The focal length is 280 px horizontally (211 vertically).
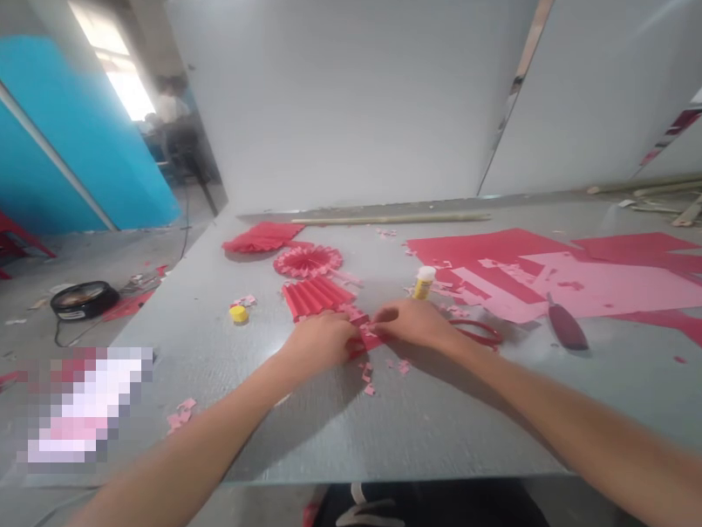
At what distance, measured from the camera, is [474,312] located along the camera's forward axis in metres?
0.468

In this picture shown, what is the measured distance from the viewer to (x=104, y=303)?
162.4 cm

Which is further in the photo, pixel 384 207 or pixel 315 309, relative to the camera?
pixel 384 207

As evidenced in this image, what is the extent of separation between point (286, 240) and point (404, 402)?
0.536m

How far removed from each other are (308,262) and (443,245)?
32.6 centimetres

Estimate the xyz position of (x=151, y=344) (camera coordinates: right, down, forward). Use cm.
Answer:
(-32.2, 17.3, 39.9)

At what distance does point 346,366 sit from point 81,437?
0.360 m

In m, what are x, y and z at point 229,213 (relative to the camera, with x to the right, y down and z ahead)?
(-0.432, -0.234, 0.957)

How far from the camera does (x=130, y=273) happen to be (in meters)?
2.087

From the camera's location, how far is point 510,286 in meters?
0.538

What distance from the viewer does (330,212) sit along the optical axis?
3.006ft

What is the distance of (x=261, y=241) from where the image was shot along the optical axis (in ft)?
2.282

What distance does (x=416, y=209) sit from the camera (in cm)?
91.8

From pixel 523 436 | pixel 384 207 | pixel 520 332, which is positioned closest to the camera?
pixel 523 436

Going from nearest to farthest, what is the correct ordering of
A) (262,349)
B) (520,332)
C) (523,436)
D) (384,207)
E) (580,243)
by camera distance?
(523,436) < (262,349) < (520,332) < (580,243) < (384,207)

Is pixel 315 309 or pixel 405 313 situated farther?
pixel 315 309

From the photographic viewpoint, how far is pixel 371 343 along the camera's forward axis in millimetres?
402

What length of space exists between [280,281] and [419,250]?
335 millimetres

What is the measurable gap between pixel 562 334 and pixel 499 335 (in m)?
0.080

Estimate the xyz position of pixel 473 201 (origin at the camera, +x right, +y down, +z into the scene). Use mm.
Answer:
(394, -266, 996)

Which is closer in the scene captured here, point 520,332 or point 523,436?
point 523,436

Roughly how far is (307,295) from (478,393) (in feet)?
1.008

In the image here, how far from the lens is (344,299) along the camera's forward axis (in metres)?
0.487
